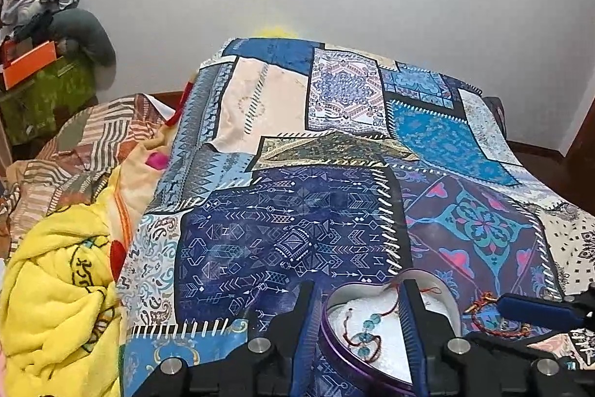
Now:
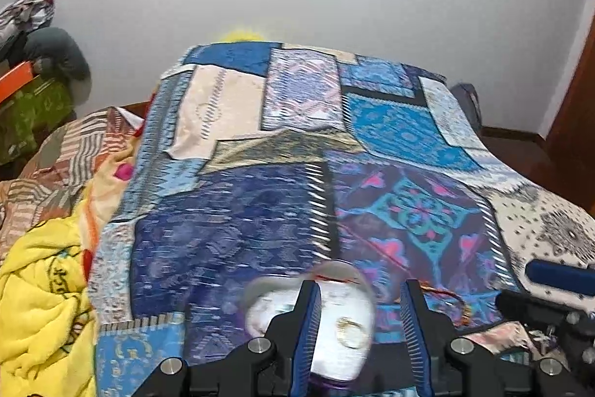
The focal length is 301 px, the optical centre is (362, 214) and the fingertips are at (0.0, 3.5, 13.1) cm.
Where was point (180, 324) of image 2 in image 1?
[242, 333]
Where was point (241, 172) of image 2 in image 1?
[302, 172]
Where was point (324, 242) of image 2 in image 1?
[394, 250]
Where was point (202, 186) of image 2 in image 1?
[260, 183]
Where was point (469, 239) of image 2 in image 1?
[524, 253]
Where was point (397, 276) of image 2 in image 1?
[464, 287]
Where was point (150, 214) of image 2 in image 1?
[200, 209]
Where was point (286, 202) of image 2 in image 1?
[355, 207]
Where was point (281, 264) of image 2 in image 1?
[353, 271]
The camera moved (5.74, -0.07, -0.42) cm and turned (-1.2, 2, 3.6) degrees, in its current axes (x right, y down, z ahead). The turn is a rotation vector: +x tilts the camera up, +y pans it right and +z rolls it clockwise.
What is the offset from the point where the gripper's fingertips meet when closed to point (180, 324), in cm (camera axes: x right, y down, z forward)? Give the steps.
Same point in image 1: (242, 333)
Lens distortion: too large to triangulate
Estimated depth: about 19.1 cm
Right of the camera: about -14.2 cm
Down from the camera: about 8.6 cm
From the fingertips = (right, down, depth) - fingertips = (-14.2, 8.6, 19.1) - (0.0, 3.5, 13.1) = (-14.2, 5.1, 6.0) cm
If I closed now, would that point be between the fingertips? no
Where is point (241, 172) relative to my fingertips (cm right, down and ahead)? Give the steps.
Same point in image 1: (302, 172)
Lens distortion: too large to triangulate
Estimated depth: about 30.4 cm
Right of the camera: about -13.1 cm
Down from the camera: about -4.5 cm
From the fingertips = (right, down, depth) - fingertips = (-13.1, -4.5, 30.4) - (0.0, 3.5, 13.1) = (-13.1, -8.0, 17.3) cm
If I closed now, would that point be between the fingertips? no
